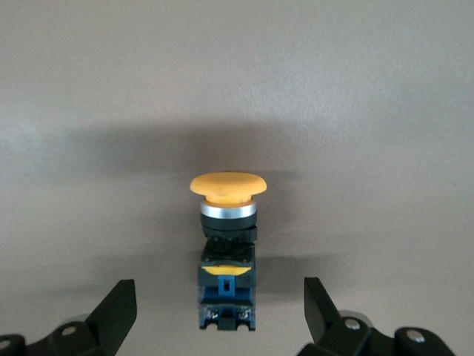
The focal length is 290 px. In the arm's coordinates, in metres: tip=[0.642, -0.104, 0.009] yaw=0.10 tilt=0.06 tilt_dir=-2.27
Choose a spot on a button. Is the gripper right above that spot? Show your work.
Button: at (226, 245)
Going straight down, the gripper lands at: (219, 283)
Gap right in the image ~ 0.005 m
Gap up in the image ~ 0.027 m
Image right, in the arm's axes = (cos(yaw), sin(yaw)) = (cos(0.10), sin(0.10)) = (0.995, 0.100)
Image up, in the arm's axes = (-sin(yaw), cos(yaw)) = (-0.100, 0.995)
Move = gap right * image right + gap up * image up = 0.005 * (0.995, 0.100) + 0.027 * (-0.100, 0.995) = (0.002, 0.027) m
Goal = tip + move = (0.642, -0.104) + (0.002, 0.027) = (0.644, -0.077) m
Length of the move = sqrt(0.002**2 + 0.027**2) = 0.027 m
Lined up (within 0.02 m)? 0.027 >= 0.02, so no
